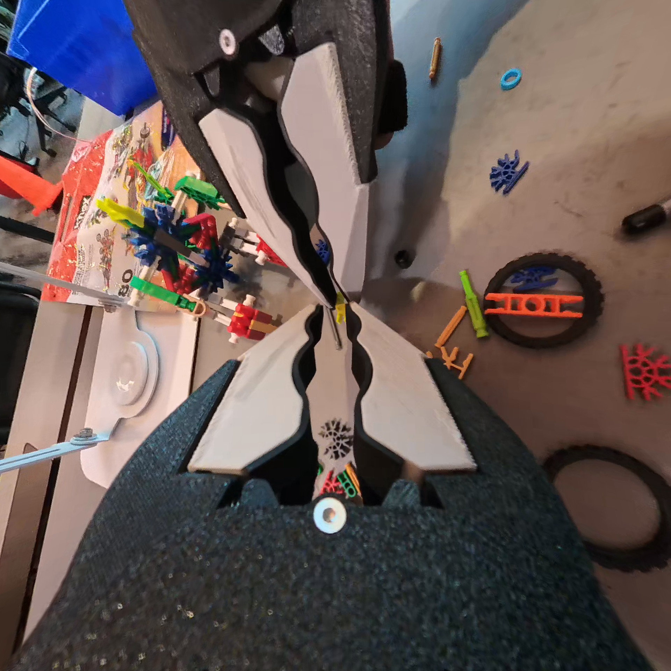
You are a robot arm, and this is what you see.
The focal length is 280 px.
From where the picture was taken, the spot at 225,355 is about 23.2 cm away.
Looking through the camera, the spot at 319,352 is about 19.1 cm away.
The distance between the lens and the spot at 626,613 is 10.9 cm.
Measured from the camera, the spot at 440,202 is 16.7 cm away.
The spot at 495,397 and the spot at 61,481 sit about 46.1 cm from each other.
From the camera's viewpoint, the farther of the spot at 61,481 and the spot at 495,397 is the spot at 61,481.
